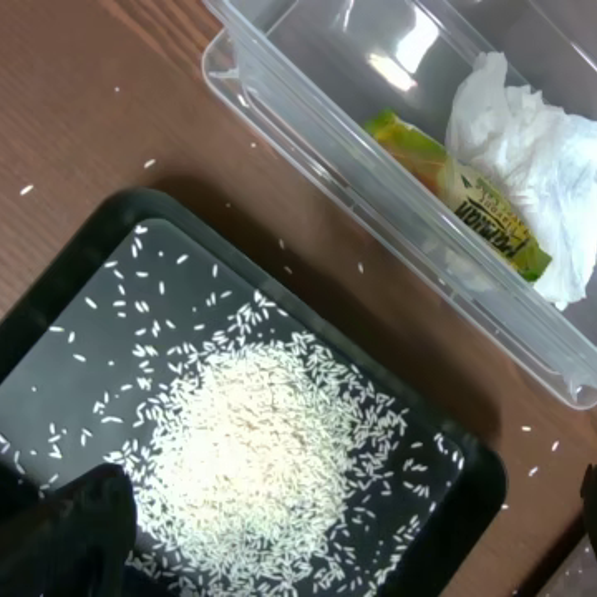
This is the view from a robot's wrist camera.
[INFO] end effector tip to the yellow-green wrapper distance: 237 mm
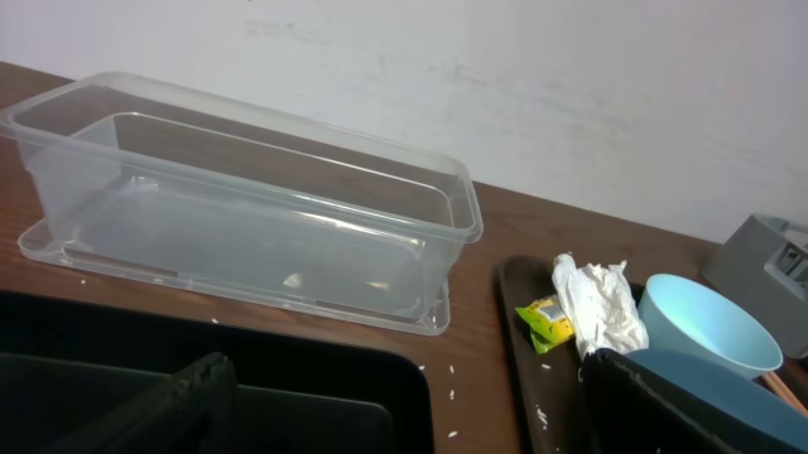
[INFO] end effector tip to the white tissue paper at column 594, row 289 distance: 321 mm
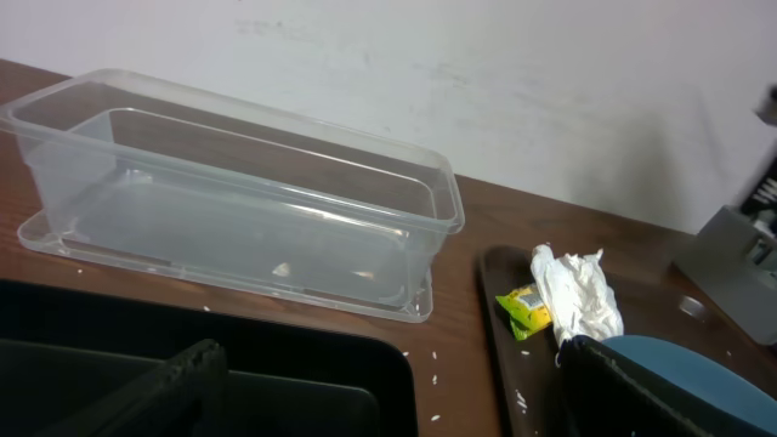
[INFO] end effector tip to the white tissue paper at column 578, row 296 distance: 316 mm
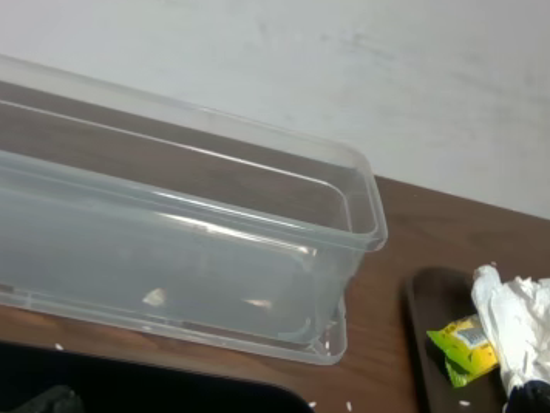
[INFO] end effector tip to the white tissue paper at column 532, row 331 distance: 315 mm
